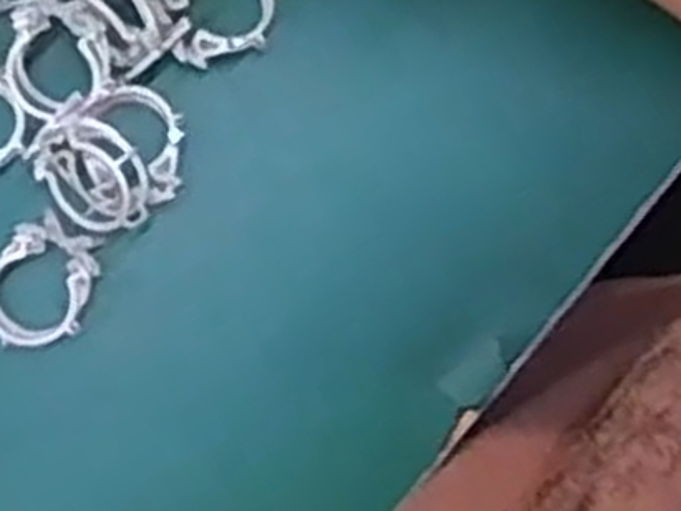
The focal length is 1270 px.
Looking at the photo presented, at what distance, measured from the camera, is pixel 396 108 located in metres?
0.33

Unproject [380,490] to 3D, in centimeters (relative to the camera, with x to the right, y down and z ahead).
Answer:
(1.0, 5.9, 32.1)

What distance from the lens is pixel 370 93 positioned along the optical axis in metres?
0.33

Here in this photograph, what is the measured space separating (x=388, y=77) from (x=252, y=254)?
0.06m

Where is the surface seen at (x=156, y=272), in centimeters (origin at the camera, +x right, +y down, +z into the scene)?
(-4.6, 0.4, 31.7)

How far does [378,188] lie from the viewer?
0.32 m

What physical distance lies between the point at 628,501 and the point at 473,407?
0.262 ft

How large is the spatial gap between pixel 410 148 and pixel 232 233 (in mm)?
51

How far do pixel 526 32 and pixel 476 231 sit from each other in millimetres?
54

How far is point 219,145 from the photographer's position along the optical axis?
0.32 meters

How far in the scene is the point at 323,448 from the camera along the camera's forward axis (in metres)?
0.32

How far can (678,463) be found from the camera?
24.7 cm

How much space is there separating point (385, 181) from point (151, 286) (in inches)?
2.56

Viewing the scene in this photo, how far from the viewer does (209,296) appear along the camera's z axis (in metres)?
0.32

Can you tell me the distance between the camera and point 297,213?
0.32 meters

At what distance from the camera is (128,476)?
1.040 feet

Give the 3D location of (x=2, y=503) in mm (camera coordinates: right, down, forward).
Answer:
(-83, 61, 311)

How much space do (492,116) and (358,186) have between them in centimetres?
4.0
